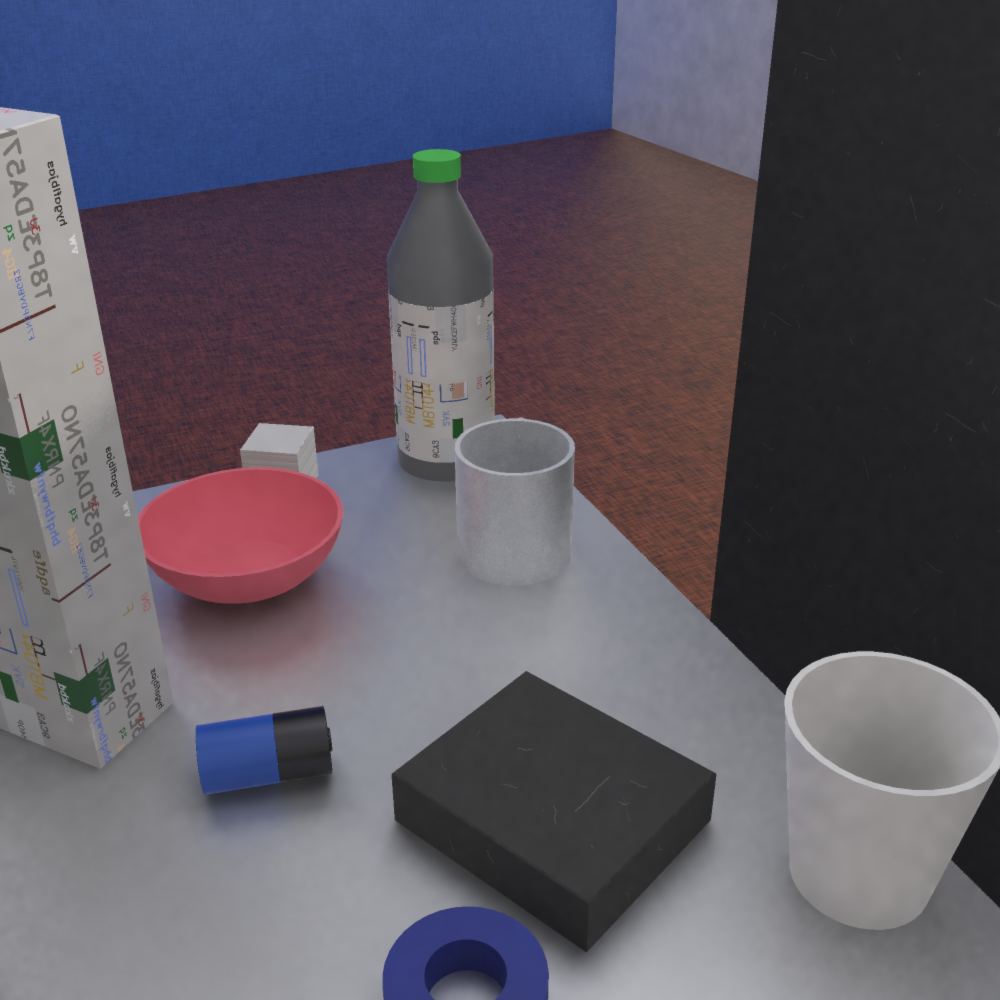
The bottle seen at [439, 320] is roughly 6.8cm across.
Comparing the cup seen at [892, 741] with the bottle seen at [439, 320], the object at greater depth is the bottle.
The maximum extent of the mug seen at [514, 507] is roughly 10.4cm.
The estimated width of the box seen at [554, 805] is 11.6cm.
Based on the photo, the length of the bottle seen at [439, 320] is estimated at 22.1cm.
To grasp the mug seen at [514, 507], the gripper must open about 6.9cm.
